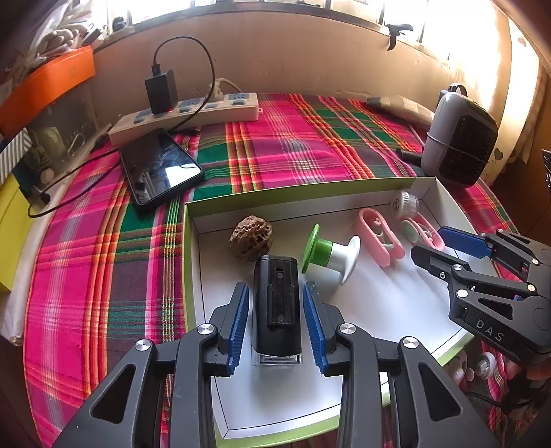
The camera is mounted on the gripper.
What distance separates the phone located at (160, 169) from the camera (mm)?

196 millimetres

which is deeper the brown pitted nut located at (250, 237) or the small grey-capped jar located at (404, 203)

the small grey-capped jar

What is the distance between the camera and the green-and-white spool located at (331, 253) (mm)?

127 millimetres

